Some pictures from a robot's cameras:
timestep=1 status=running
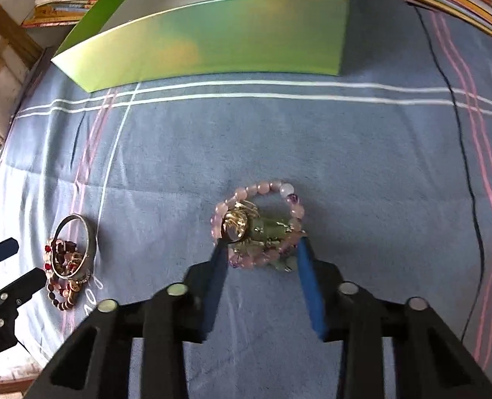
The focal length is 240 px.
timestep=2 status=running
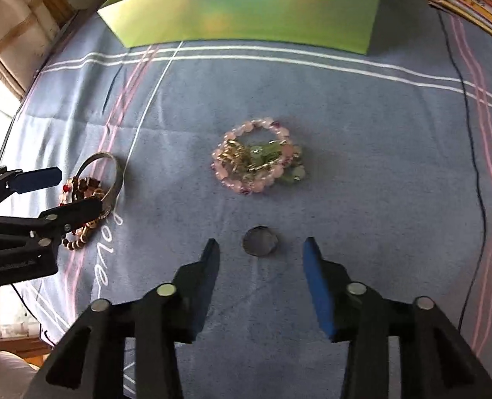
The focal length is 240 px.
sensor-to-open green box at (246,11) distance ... 152 mm
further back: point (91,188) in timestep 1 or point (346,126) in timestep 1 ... point (91,188) in timestep 1
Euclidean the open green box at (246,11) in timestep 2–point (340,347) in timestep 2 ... 261 mm
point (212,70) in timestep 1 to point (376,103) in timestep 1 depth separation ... 31 mm
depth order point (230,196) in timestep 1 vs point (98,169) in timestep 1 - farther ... point (98,169) in timestep 1
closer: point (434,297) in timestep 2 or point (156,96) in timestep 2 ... point (434,297) in timestep 2
